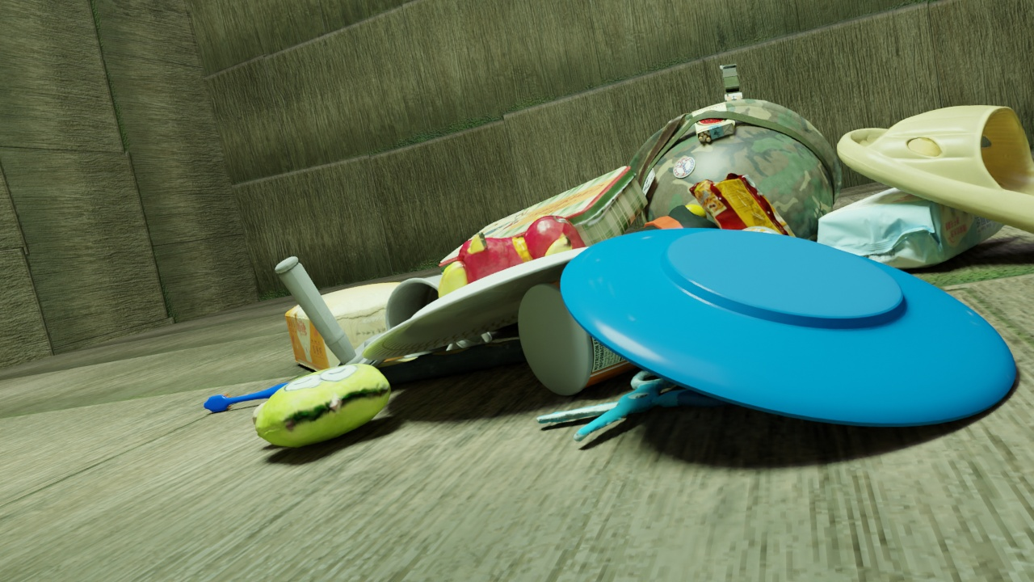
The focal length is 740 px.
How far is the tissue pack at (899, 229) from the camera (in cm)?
71.5
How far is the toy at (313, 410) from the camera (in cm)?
51.2
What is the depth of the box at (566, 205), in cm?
75.7
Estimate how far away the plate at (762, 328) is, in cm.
38.9
